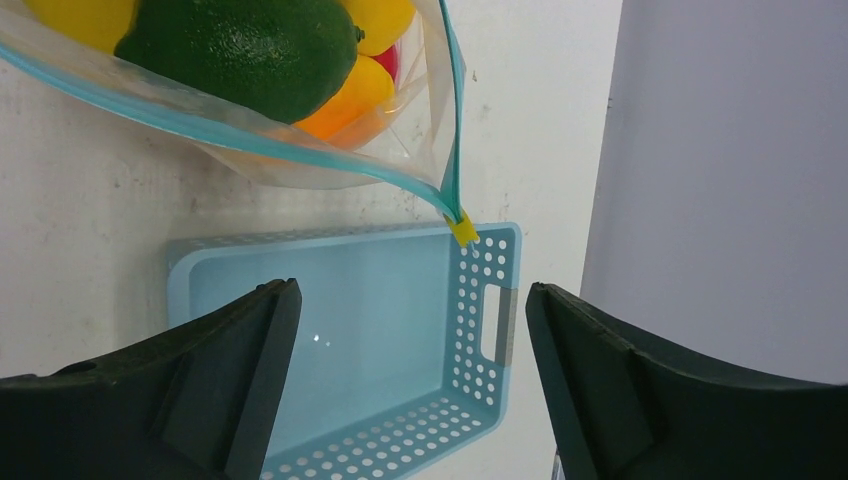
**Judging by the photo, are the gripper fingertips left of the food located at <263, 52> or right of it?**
right

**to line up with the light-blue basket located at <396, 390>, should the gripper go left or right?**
left

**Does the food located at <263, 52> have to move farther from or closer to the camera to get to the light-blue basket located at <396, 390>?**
farther

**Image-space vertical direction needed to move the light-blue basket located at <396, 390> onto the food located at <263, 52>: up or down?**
up

